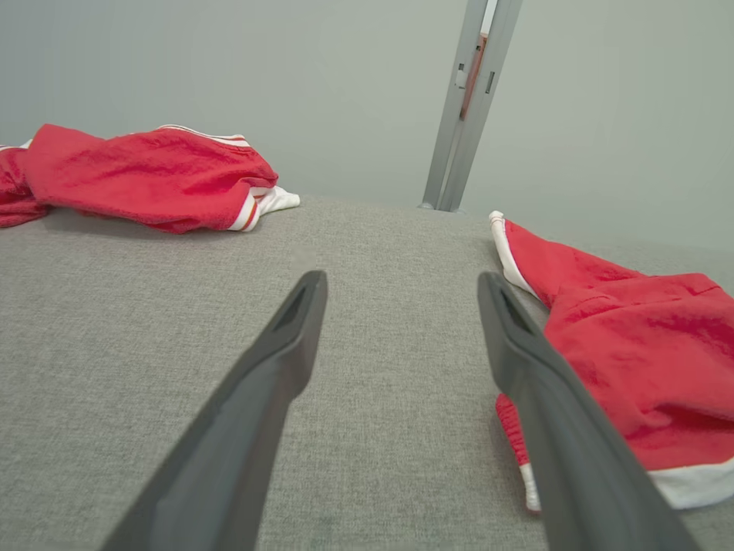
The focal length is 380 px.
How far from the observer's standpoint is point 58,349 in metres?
0.218

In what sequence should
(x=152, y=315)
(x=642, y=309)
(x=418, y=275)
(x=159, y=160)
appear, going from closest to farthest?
(x=642, y=309) → (x=152, y=315) → (x=418, y=275) → (x=159, y=160)

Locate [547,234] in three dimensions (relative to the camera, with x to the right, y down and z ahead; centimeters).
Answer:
(21.6, -4.9, 43.5)

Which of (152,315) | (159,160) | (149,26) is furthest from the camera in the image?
(149,26)

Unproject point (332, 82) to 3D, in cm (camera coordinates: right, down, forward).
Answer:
(-5.7, -32.9, 63.5)

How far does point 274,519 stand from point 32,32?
811 mm

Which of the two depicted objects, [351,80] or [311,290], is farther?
[351,80]

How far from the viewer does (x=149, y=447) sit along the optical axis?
18.2cm

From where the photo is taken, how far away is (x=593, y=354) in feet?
0.605

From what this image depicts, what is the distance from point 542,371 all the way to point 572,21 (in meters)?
0.723

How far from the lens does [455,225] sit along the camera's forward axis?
1.357 ft

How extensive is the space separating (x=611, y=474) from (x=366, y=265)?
26.8 centimetres

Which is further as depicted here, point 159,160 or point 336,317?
point 159,160

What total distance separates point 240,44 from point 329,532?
678 mm

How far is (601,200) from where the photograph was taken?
0.754m

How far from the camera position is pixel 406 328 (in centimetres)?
26.0

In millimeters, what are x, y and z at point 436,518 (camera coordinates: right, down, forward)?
(32, 111, 173)

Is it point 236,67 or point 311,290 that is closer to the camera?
point 311,290

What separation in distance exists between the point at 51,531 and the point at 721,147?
1.053 m

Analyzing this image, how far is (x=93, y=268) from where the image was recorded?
0.276 metres

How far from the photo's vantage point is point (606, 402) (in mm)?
171

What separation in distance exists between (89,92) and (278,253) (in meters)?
0.593

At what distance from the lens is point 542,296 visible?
0.955 feet
